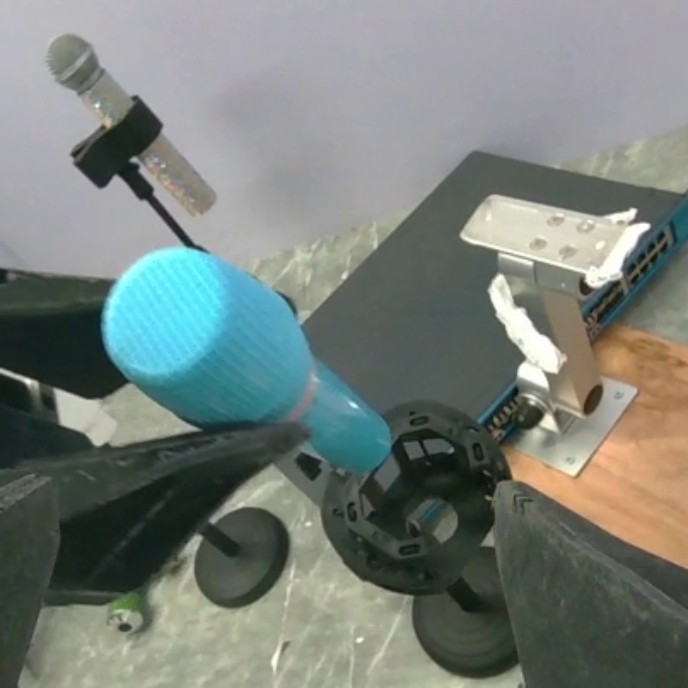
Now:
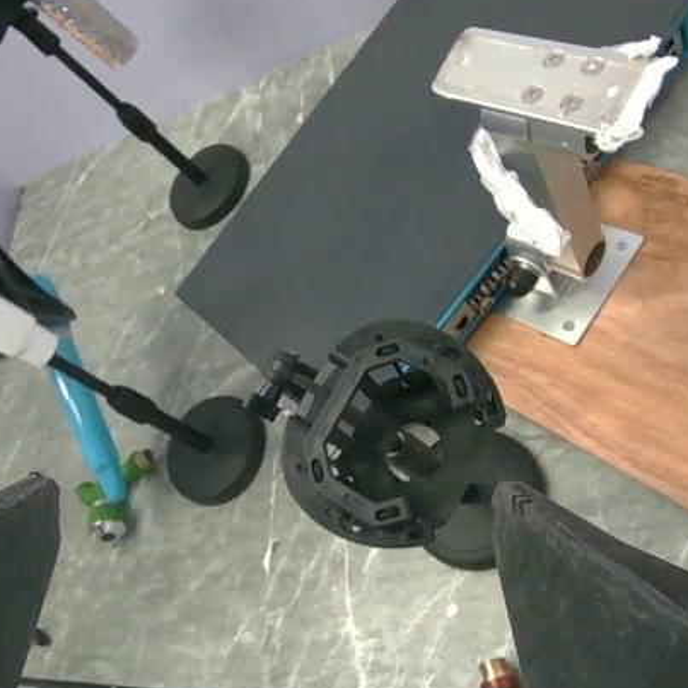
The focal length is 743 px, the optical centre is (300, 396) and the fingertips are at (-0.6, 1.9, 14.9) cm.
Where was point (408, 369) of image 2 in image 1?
[433, 447]
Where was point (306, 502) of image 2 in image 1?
[338, 543]
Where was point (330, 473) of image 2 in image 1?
[363, 515]
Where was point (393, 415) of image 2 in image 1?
[417, 488]
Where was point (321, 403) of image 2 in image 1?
[358, 465]
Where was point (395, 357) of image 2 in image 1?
[425, 427]
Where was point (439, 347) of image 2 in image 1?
[462, 424]
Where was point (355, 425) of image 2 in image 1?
[386, 488]
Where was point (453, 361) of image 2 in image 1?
[473, 433]
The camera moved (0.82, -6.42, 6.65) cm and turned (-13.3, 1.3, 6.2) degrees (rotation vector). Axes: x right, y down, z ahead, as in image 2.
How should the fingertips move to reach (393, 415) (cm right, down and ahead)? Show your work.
In image 1: (417, 488)
Lens distortion: small
Corrected for the turn = (417, 488) rotated by (13.3, -1.3, -6.2) degrees = (400, 303)
Disparity in y = 303 - 415 = -112 px
Pixels from centre = 303 - 396 = -93 px
Depth = (focal length · move down - pixels from centre · move ahead) / disparity = (743 · (-6.42) - (-93) · 6.65) / (-112) = (-4770.06 - (-618.45)) / (-112) = -4151.61 / (-112) = 37.1 cm
Right of the camera = (x - centre x) · depth / focal length = (393 - 300) · 37.1 / 743 = 4.6 cm
Down from the camera = (y - centre y) · depth / focal length = (415 - 396) · 37.1 / 743 = 0.9 cm
From the fingertips = (right, down, depth) - fingertips = (4.6, 0.9, 37.1) - (-0.6, 1.9, 14.9) = (5.2, -1.0, 22.2) cm
Between the fingers? no
